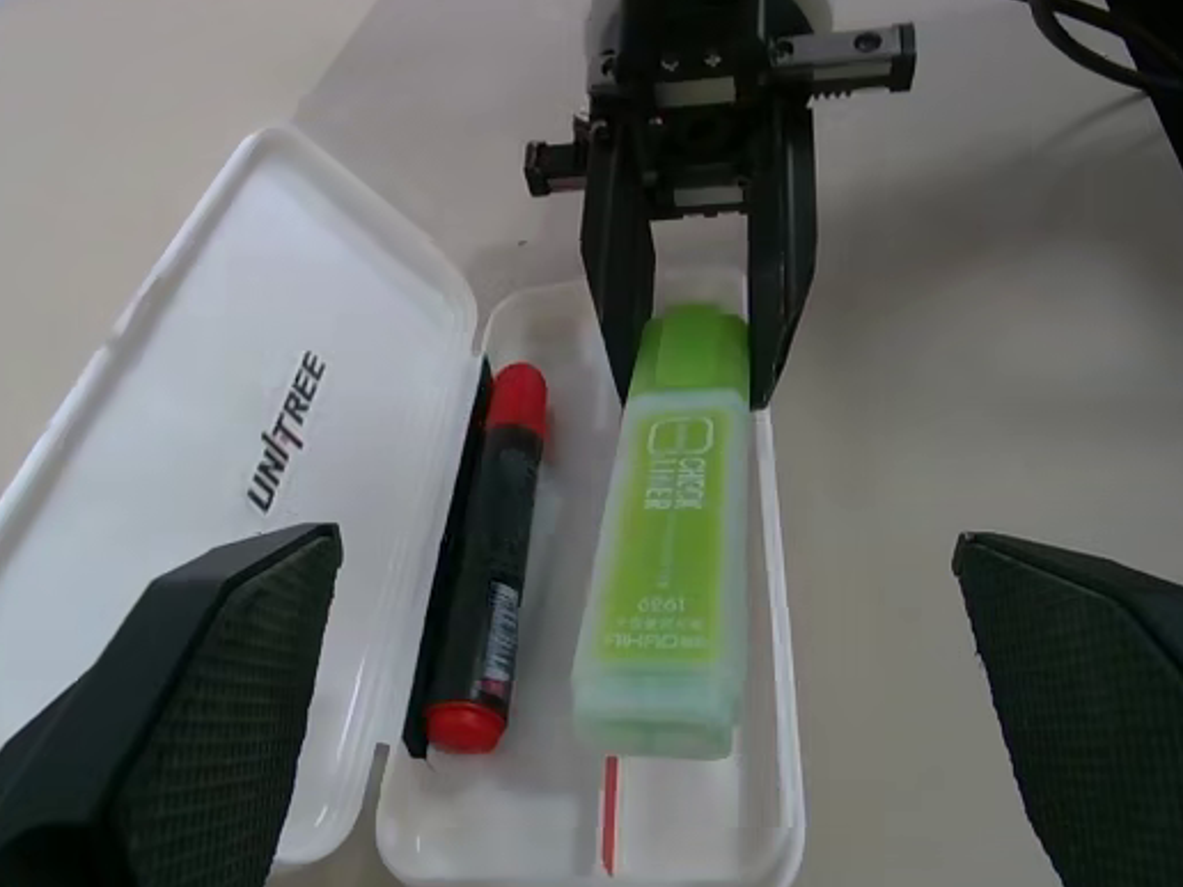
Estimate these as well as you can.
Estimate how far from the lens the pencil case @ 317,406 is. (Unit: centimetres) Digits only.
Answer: 22.5
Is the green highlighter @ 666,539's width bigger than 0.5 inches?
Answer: yes
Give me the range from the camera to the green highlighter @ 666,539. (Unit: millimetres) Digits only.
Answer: 171
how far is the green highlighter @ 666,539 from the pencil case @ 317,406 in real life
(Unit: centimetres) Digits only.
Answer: 10.3
